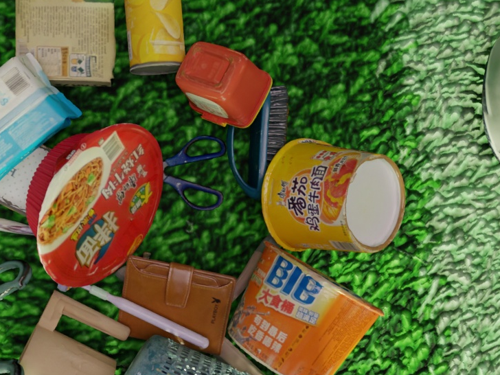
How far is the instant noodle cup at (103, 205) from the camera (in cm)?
70.2
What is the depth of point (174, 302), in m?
0.73
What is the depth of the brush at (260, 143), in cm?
76.8
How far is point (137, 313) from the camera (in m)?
0.72
